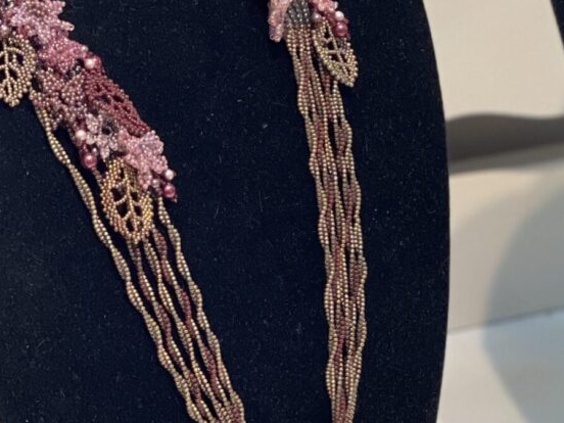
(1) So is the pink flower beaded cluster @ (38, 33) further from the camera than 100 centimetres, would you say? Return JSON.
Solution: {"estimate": false}
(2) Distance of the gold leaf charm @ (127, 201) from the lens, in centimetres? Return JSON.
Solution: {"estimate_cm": 81.5}
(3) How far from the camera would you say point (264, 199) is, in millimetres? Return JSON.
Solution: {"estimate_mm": 837}
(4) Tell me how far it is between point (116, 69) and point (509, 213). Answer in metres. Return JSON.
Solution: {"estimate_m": 0.293}
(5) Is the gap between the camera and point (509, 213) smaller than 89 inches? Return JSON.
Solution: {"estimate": true}
